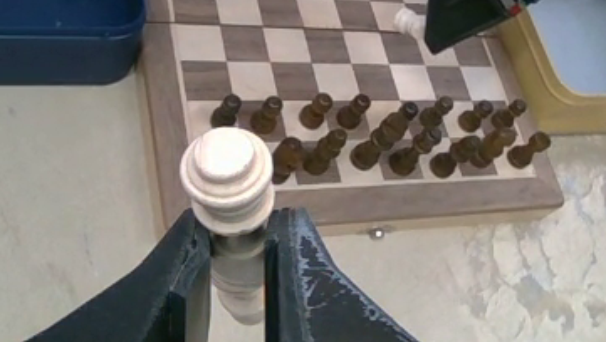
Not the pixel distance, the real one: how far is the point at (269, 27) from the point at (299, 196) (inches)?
I get 5.0 in.
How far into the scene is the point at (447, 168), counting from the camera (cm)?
Approximately 48.9 cm.
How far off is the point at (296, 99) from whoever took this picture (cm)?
Looks like 47.4 cm.
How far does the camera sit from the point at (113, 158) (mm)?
About 437 mm from the camera.
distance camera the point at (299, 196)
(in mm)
I'd say 444 mm.
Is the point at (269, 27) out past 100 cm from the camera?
No
